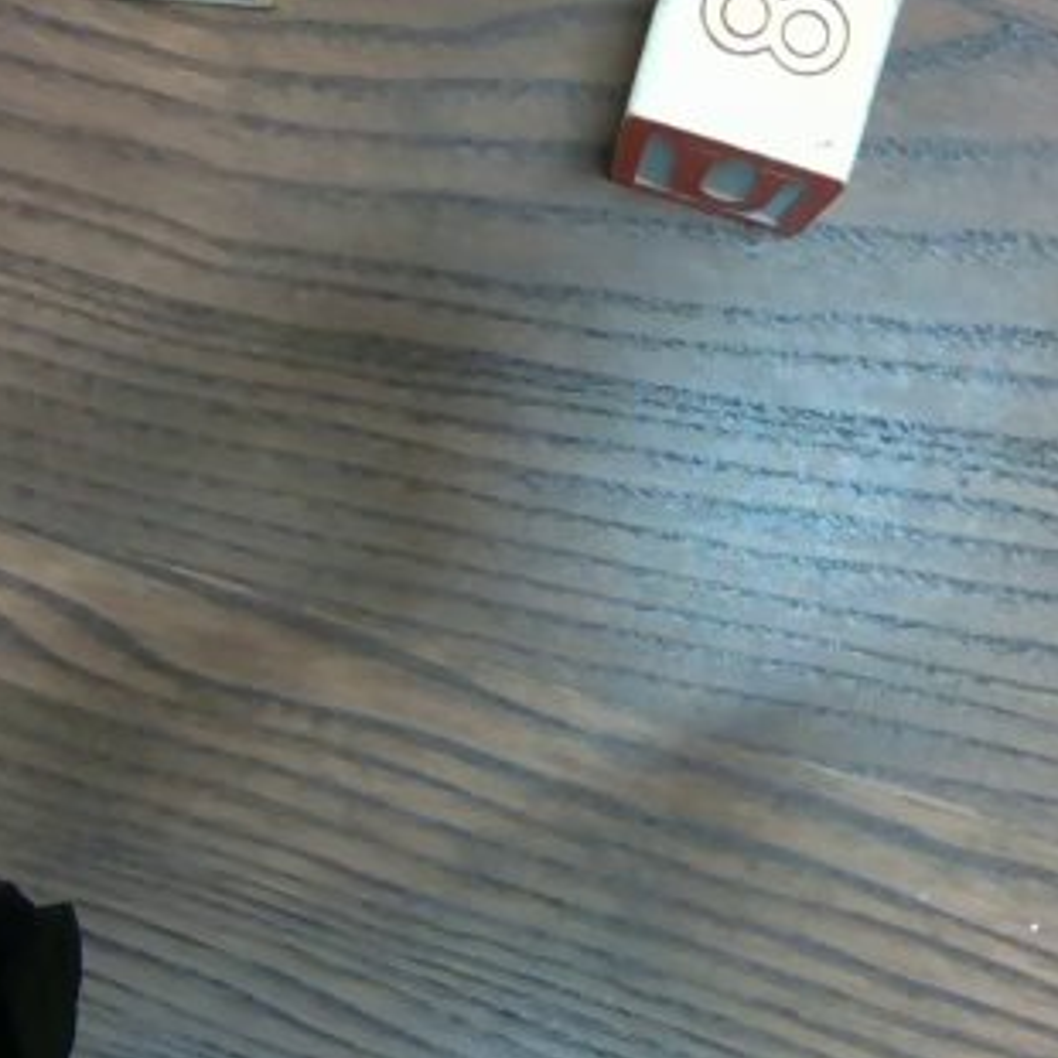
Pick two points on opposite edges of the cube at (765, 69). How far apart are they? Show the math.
True span ~ 2.9 cm
Edge pixels: (651, 36), (870, 100)
Apparent span = sqrt((870 - 651)**2 + (100 - 36)**2) = 228 px
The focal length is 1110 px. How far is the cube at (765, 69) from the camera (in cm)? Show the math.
Distance = focal length * true span / apparent span = 1110 * 2.9 / 228 = 14.1 cm
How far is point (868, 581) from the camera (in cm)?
17.4
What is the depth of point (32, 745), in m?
0.168
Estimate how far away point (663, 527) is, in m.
0.172
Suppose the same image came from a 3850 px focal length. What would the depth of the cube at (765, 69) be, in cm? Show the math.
Distance = focal length * true span / apparent span = 3850 * 2.9 / 228 = 49.0 cm
